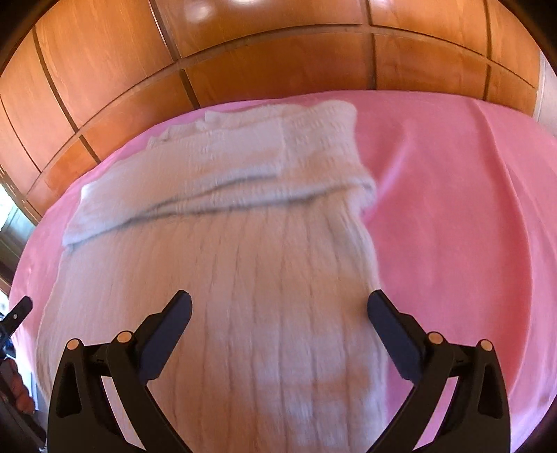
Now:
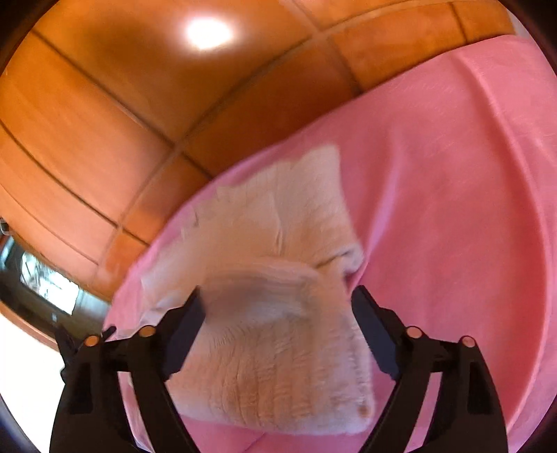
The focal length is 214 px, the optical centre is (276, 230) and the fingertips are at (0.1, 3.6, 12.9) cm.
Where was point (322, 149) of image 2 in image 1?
[344, 103]
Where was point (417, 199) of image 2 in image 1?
[425, 178]
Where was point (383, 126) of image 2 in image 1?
[397, 116]
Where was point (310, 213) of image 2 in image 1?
[324, 146]
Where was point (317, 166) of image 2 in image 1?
[337, 113]
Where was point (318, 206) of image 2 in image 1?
[334, 143]
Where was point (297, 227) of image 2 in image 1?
[306, 155]
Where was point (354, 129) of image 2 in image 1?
[370, 109]
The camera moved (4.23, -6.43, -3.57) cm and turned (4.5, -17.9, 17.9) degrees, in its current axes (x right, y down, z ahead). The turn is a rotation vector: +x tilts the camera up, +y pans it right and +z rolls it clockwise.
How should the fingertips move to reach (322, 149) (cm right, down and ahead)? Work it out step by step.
Same point in image 1: (344, 103)
Lens distortion: too large to triangulate
Depth by eye ≈ 24.1 cm
Right of the camera ≈ 5.6 cm
Down from the camera ≈ -9.8 cm
Offset = (right, down, depth) − fingertips = (5.6, -9.8, 24.1) − (0.1, 3.6, 12.9) = (5.5, -13.4, 11.2) cm
Would closing now pinch that exact spot? no
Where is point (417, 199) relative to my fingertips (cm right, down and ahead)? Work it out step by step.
Same point in image 1: (425, 178)
Lens distortion: too large to triangulate
Depth by eye ≈ 16.2 cm
Right of the camera ≈ 12.9 cm
Down from the camera ≈ -2.8 cm
Offset = (right, down, depth) − fingertips = (12.9, -2.8, 16.2) − (0.1, 3.6, 12.9) = (12.8, -6.4, 3.3) cm
Would closing now pinch that exact spot? no
